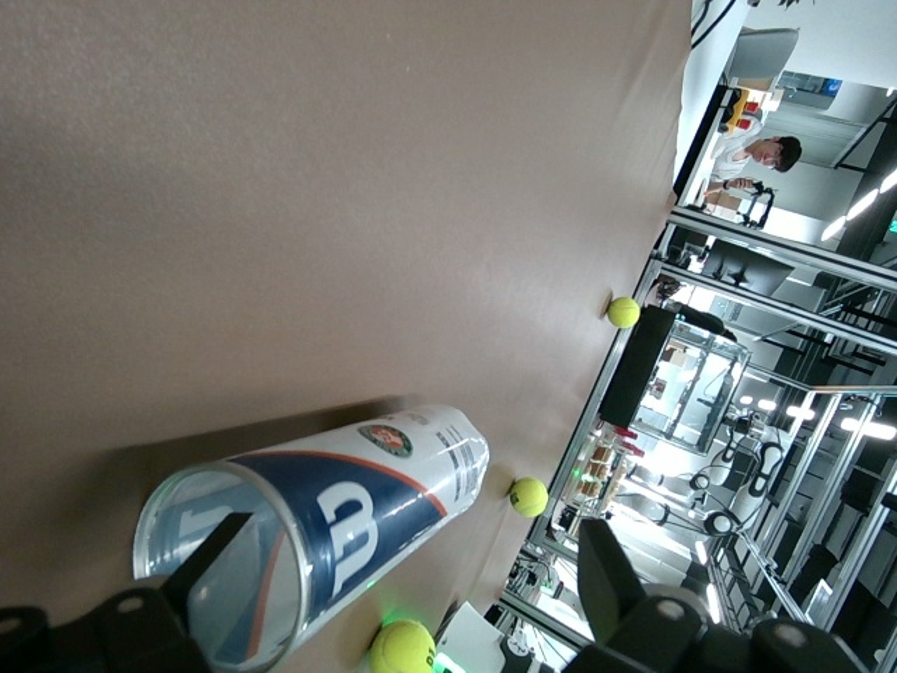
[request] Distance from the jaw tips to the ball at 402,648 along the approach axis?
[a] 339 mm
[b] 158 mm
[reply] [a] 339 mm
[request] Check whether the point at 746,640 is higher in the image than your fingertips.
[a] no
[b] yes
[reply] [a] no
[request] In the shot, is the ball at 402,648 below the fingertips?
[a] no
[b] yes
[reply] [b] yes
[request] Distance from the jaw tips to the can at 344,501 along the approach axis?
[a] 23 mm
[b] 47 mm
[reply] [b] 47 mm
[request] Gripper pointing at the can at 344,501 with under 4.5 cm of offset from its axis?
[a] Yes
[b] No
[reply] [a] Yes
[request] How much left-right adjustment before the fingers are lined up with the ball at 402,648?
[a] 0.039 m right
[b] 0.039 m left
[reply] [b] 0.039 m left
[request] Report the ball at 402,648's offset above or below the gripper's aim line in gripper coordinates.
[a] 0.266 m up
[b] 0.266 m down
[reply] [b] 0.266 m down
